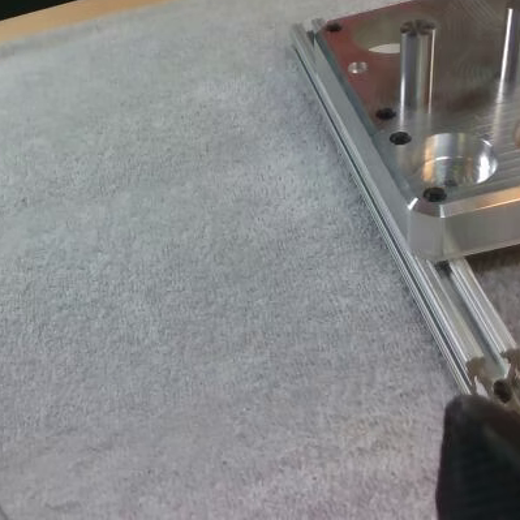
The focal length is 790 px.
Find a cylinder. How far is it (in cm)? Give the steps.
Position in the image: (416, 31)
Edges: (417, 20), (417, 107)
Apparent size = 107 - 20 = 87 px
Physical size ≈ 4.4 cm
Depth = focal length × physical size / apparent size = 790 × 4.4 / 87 = 40.0 cm
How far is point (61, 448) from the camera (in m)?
0.36
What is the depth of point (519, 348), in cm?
36.0
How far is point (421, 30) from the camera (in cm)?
38.8
